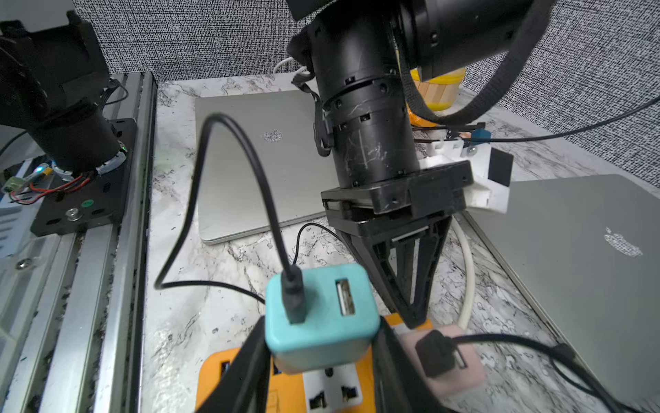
Quick sanity check: the point at column 327, row 149 more than 120 millimeters out from the camera? (yes/no)
Answer:
yes
Which has the lower depth value, the point at column 184, row 370 or the point at column 356, row 223?
Answer:
the point at column 356, row 223
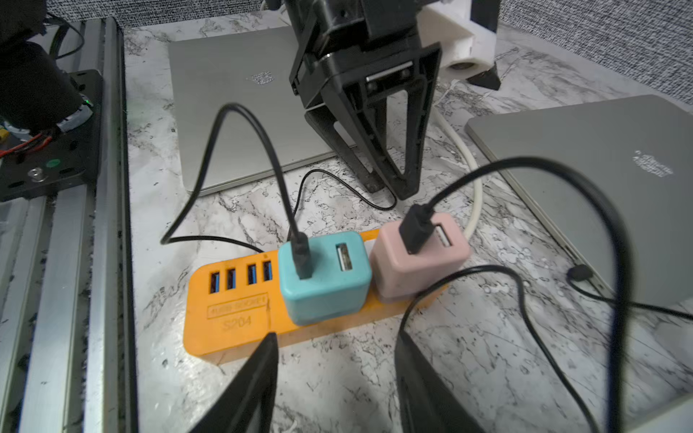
Quick sanity check: the point at column 417, row 214 more than 200 millimeters out from the camera? (yes/no)
Answer:
no
Which has the lower depth value, the point at column 146, row 263 or the point at column 624, row 176?
Answer:
the point at column 146, row 263
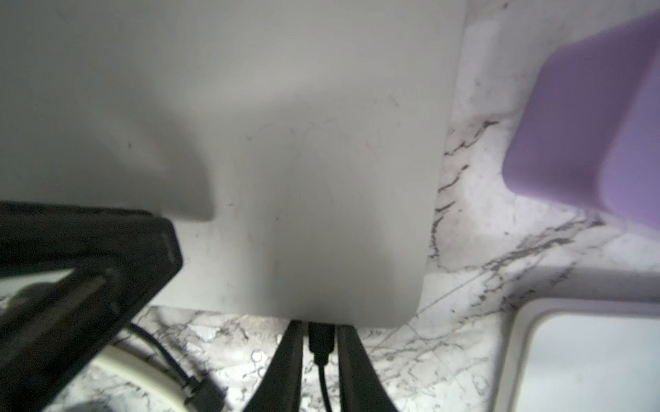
Quick sanity check: the point at column 155, row 57 more than 35 millimeters out from the camera? (yes/no)
Answer:
yes
